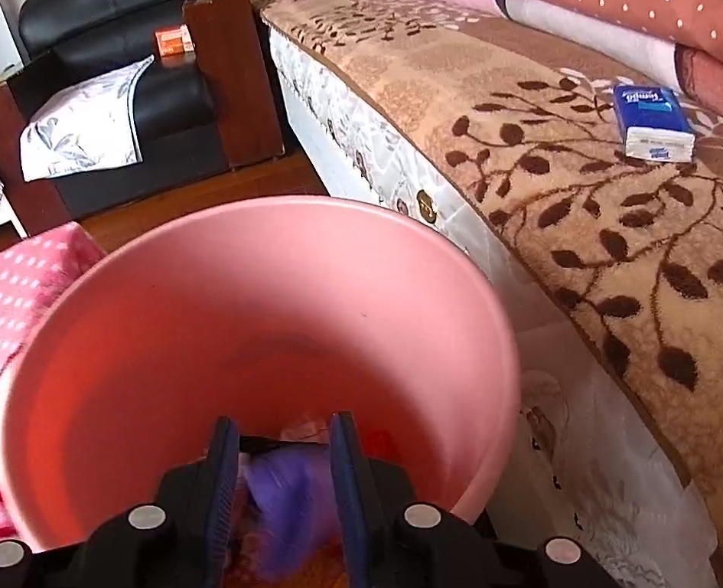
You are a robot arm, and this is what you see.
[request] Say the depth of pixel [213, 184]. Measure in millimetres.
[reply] 1346 mm
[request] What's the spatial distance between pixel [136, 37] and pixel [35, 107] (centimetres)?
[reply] 44.5 cm
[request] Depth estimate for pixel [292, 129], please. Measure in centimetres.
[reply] 135.9 cm
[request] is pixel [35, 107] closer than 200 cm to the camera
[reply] Yes
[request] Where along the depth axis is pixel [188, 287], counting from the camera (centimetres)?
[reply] 27.1 cm
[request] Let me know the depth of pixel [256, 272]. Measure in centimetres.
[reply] 28.2 cm
